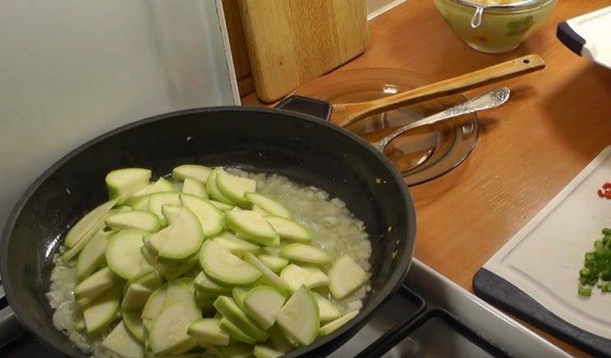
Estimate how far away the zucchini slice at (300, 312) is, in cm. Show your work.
Edges: (315, 299), (286, 336)
Real size ≈ 4.1 cm
Size in the image = √((315 − 286)² + (336 − 299)²) = 47 px
Focal length ≈ 660 px
Depth = focal length × real size / size in the image = 660 × 4.1 / 47 = 57.6 cm
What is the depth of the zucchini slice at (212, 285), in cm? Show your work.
Edges: (197, 274), (229, 292)
Real size ≈ 3.3 cm
Size in the image = √((229 − 197)² + (292 − 274)²) = 37 px
Depth = focal length × real size / size in the image = 660 × 3.3 / 37 = 58.9 cm
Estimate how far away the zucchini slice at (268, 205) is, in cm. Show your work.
Edges: (244, 194), (292, 217)
Real size ≈ 5.8 cm
Size in the image = √((292 − 244)² + (217 − 194)²) = 53 px
Depth = focal length × real size / size in the image = 660 × 5.8 / 53 = 72.2 cm
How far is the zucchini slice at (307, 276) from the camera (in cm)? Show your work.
Edges: (279, 274), (327, 283)
Real size ≈ 4.7 cm
Size in the image = √((327 − 279)² + (283 − 274)²) = 49 px
Depth = focal length × real size / size in the image = 660 × 4.7 / 49 = 63.3 cm
